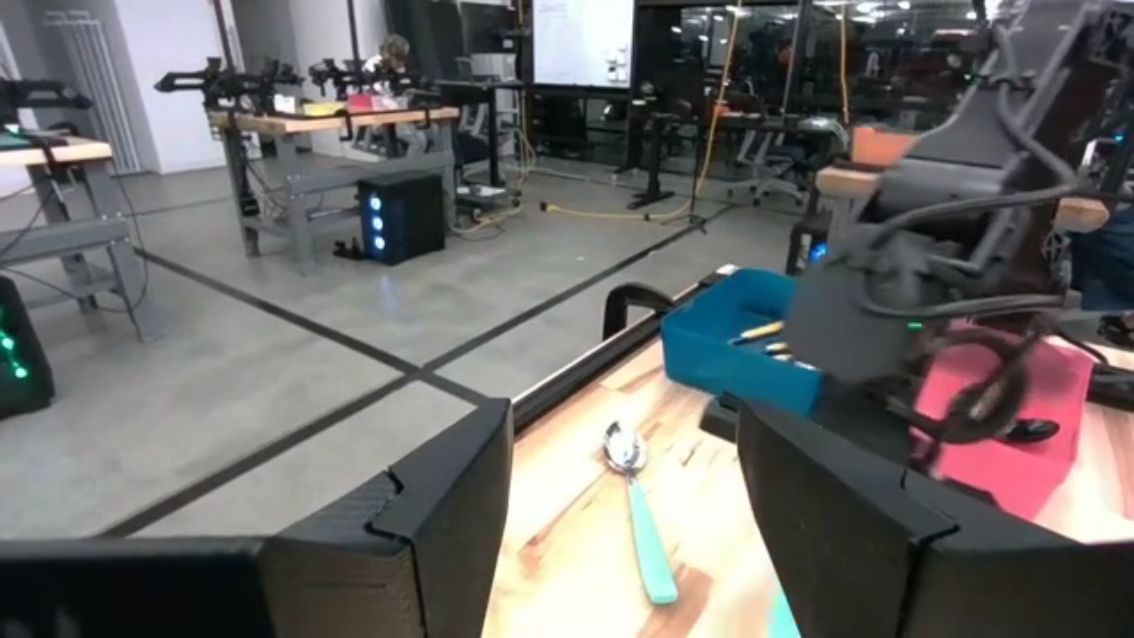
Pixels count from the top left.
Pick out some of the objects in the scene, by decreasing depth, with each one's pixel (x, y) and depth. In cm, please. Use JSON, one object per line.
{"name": "whiteboard", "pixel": [589, 43], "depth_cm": 501.0}
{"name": "office chair", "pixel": [775, 167], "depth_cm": 500.1}
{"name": "black computer tower", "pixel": [403, 215], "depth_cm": 339.2}
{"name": "wooden workbench", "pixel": [264, 124], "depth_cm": 298.8}
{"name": "wooden workbench", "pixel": [77, 149], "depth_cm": 208.7}
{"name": "black computer tower", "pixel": [27, 383], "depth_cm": 200.0}
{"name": "teal-handled spoon", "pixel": [624, 449], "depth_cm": 50.7}
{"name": "wooden workbench", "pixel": [566, 567], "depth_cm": 40.2}

